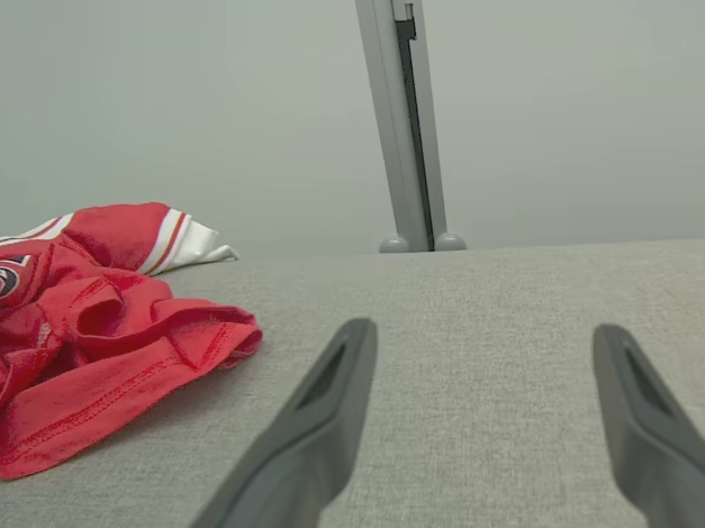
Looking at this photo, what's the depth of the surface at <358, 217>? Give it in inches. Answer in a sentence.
The camera is 27.2 in from the surface at <358, 217>.
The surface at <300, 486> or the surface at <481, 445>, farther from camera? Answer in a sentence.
The surface at <481, 445> is more distant.
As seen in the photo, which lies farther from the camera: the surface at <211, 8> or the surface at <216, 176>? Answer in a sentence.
I think the surface at <216, 176>.
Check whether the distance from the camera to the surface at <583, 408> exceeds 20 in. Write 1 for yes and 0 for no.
0
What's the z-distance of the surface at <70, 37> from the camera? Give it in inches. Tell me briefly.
Approximately 26.9 in.
